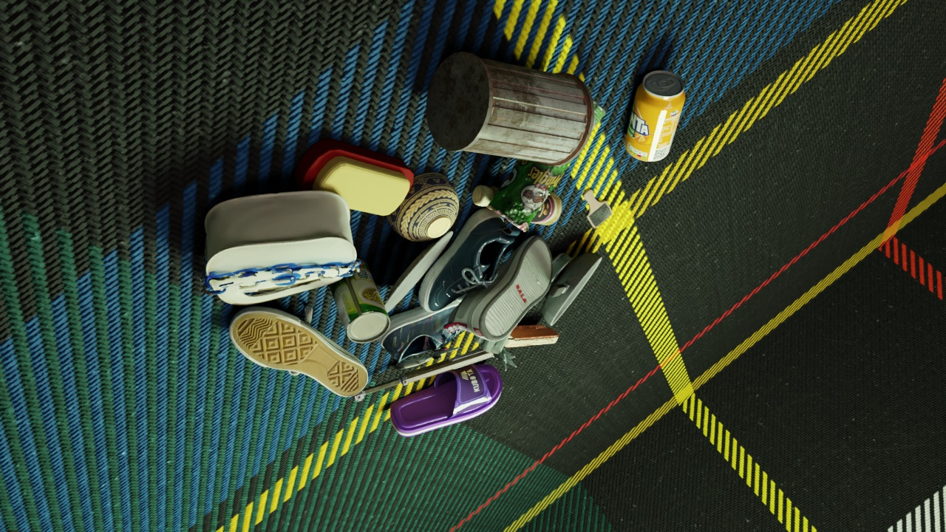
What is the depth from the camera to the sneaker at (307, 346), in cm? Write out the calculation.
Opposite edges: (230, 322), (367, 374)
Actual size parallel to the image plane ~ 22.8 cm
Size in the image = sqrt((367 - 230)**2 + (374 - 322)**2) = 147 px
Focal length ~ 680 px
Distance from the camera = focal length * actual size / size in the image = 680 * 22.8 / 147 = 105.5 cm
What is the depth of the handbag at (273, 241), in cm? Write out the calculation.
Opposite edges: (205, 249), (356, 250)
Actual size parallel to the image plane ~ 19.7 cm
Size in the image = sqrt((356 - 205)**2 + (250 - 249)**2) = 151 px
Distance from the camera = focal length * actual size / size in the image = 680 * 19.7 / 151 = 88.7 cm
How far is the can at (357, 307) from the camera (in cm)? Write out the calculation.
Opposite edges: (346, 277), (375, 340)
Actual size parallel to the image plane ~ 10.3 cm
Size in the image = sqrt((375 - 346)**2 + (340 - 277)**2) = 69 px
Distance from the camera = focal length * actual size / size in the image = 680 * 10.3 / 69 = 101.5 cm
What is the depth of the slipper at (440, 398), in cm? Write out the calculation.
Opposite edges: (390, 416), (503, 383)
Actual size parallel to the image plane ~ 25.3 cm
Size in the image = sqrt((503 - 390)**2 + (416 - 383)**2) = 118 px
Distance from the camera = focal length * actual size / size in the image = 680 * 25.3 / 118 = 145.8 cm
